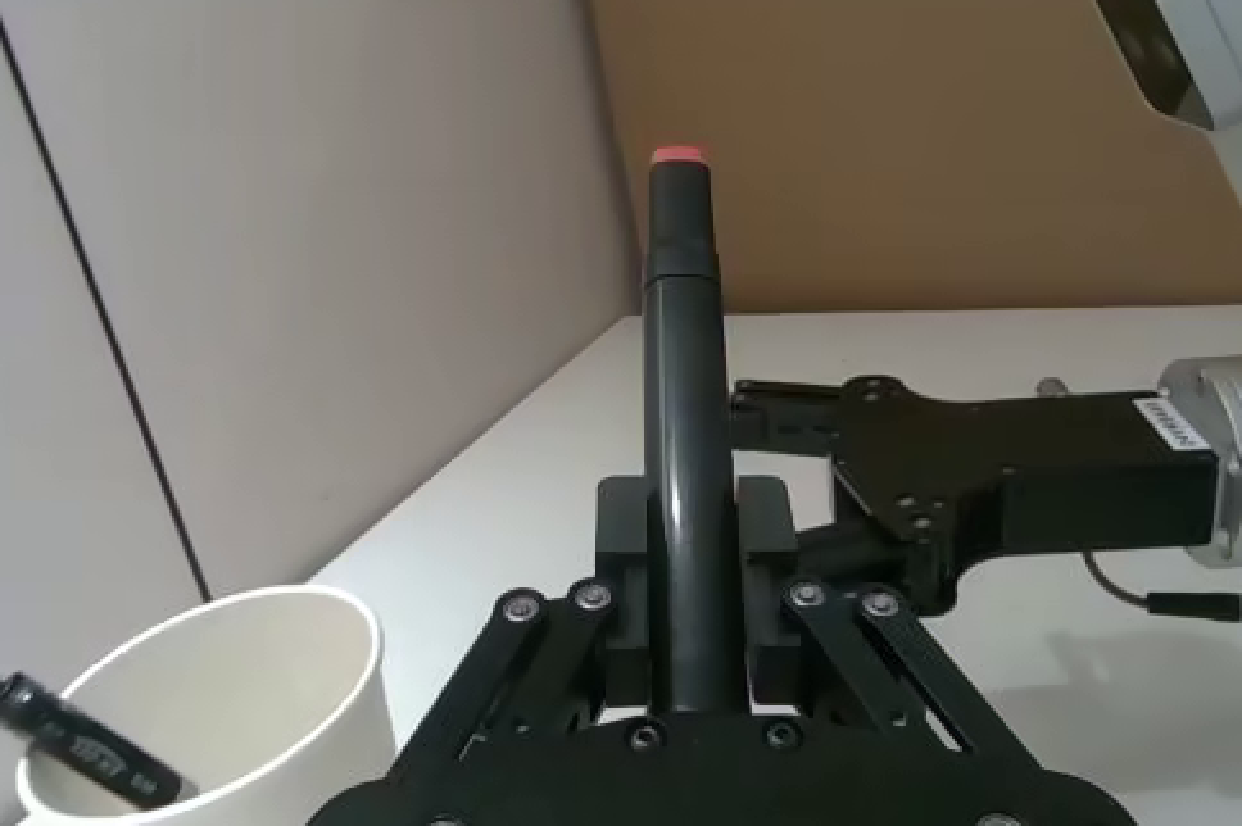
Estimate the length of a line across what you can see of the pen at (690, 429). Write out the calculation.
Physical span ~ 1.5 cm
Endpoints: (644, 432), (729, 428)
Apparent span = sqrt((729 - 644)**2 + (432 - 428)**2) = 85 px
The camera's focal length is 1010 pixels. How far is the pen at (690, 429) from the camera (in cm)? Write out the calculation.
Distance from the camera = focal length * physical span / apparent span = 1010 * 1.5 / 85 = 17.8 cm
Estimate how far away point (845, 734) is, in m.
0.115
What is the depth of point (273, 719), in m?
0.297
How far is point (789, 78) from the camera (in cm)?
73.5
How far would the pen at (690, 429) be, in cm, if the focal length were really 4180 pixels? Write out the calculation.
Distance from the camera = focal length * physical span / apparent span = 4180 * 1.5 / 85 = 73.8 cm
